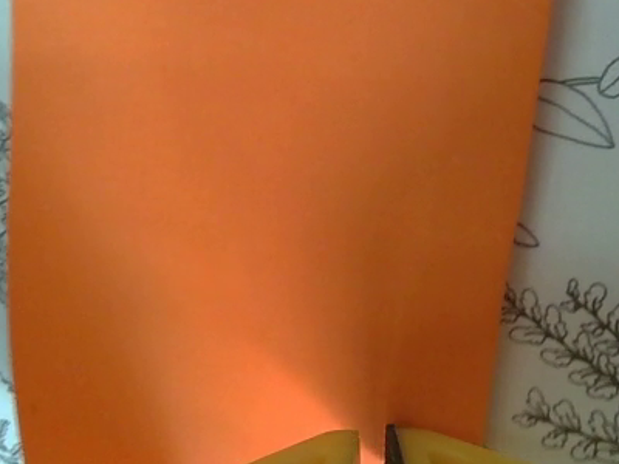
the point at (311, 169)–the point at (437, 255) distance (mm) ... 23
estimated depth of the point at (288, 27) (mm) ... 84
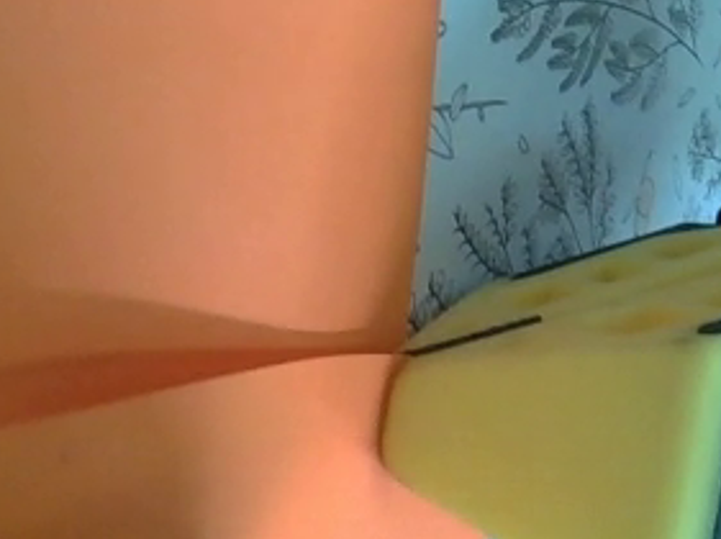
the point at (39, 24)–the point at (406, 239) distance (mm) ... 68
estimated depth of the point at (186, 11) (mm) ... 100
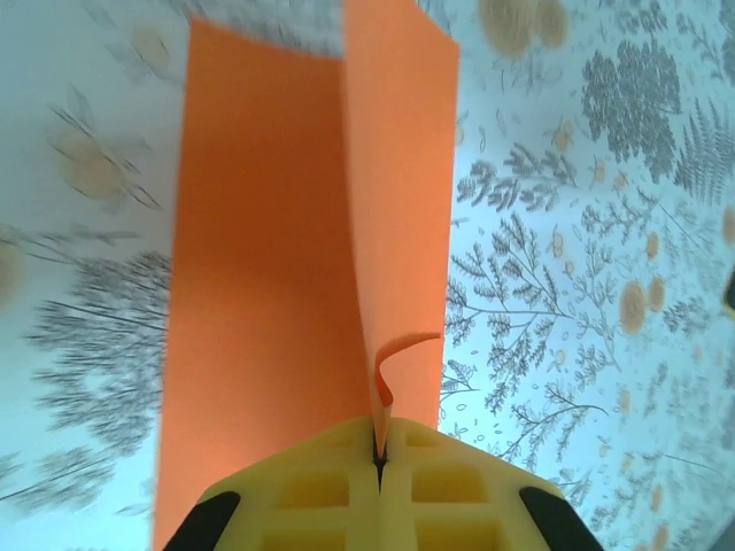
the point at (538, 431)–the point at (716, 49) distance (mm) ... 400
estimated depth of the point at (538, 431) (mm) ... 258
